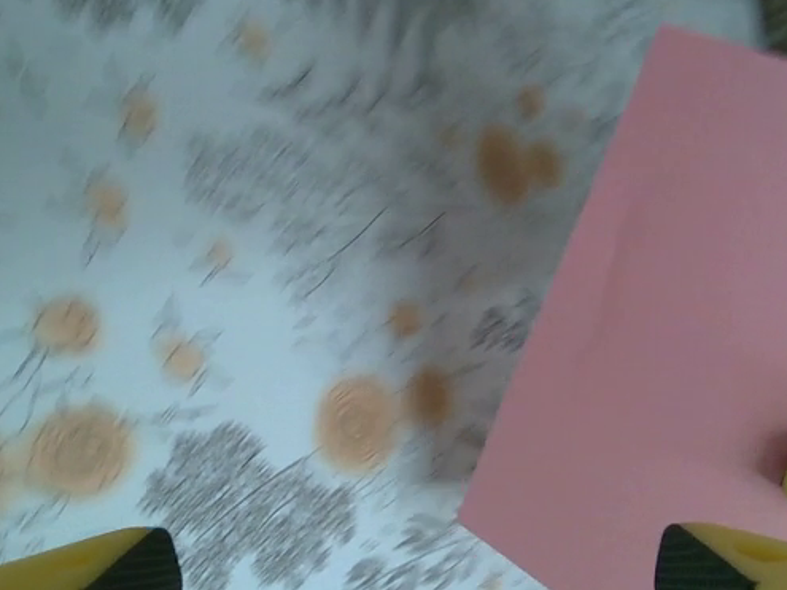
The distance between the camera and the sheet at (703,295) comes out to 18.6 cm.
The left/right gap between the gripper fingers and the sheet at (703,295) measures 8.8 cm right.
